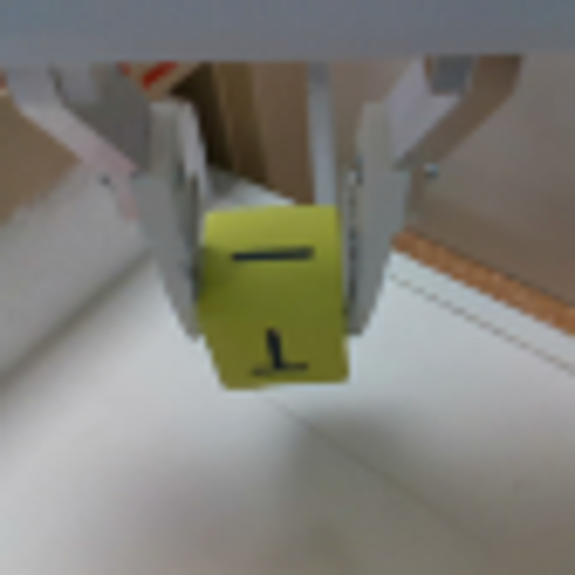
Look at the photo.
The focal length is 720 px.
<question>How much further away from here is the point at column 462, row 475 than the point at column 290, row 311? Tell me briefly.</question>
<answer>About 3.2 cm further away.</answer>
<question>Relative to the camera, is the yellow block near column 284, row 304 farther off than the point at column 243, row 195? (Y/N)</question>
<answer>N</answer>
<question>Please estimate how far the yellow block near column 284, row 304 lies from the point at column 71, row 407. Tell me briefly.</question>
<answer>10.9 cm or so.</answer>
